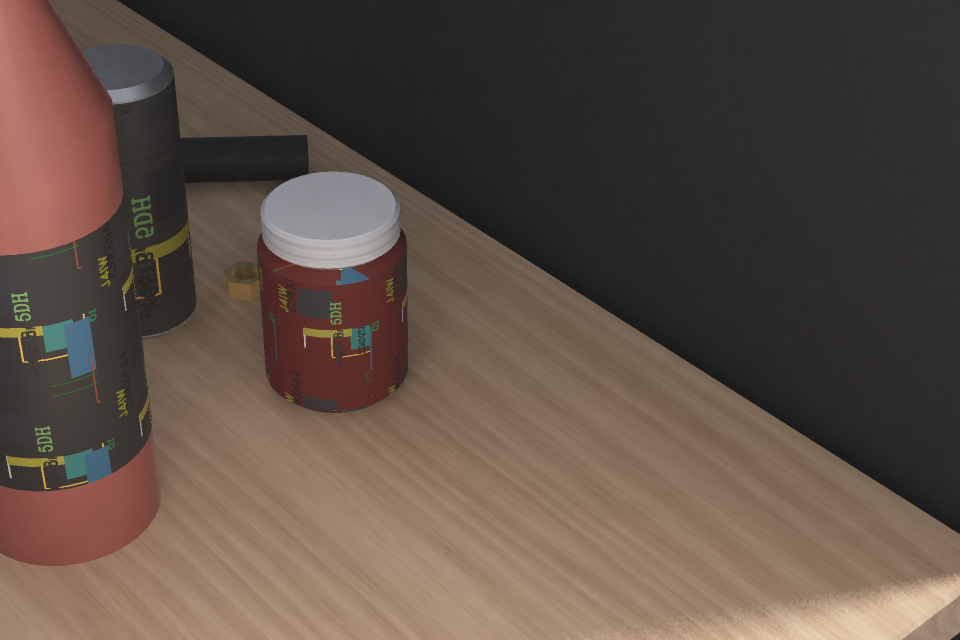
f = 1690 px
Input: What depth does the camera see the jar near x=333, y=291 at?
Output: roughly 0.721 m
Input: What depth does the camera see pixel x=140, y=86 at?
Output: roughly 0.737 m
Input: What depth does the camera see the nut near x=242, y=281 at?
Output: roughly 0.834 m
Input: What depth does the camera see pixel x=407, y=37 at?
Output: roughly 0.904 m
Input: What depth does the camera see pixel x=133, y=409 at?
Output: roughly 0.668 m
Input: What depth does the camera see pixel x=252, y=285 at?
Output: roughly 0.834 m
